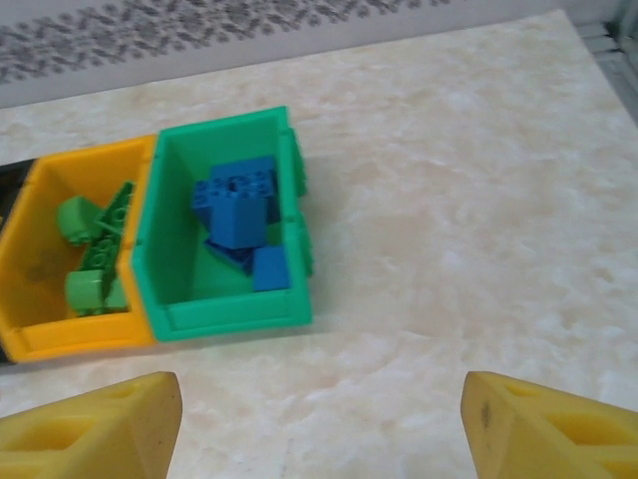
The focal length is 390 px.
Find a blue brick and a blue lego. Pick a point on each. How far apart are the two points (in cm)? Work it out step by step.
Blue brick: at (240, 258), depth ≈ 32.8 cm
Blue lego: at (237, 219), depth ≈ 30.0 cm
Gap in the image plane ≈ 3.2 cm
Depth gap = 32.8 − 30.0 = 2.8 cm
Total distance = √(gap in the image plane² + depth gap²) = √(3.2² + 2.8²) = 4.3 cm
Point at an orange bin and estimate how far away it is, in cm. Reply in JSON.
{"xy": [41, 328], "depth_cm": 30.0}
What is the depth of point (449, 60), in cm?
45.6
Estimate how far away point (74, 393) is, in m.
0.316
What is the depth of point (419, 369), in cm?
27.9
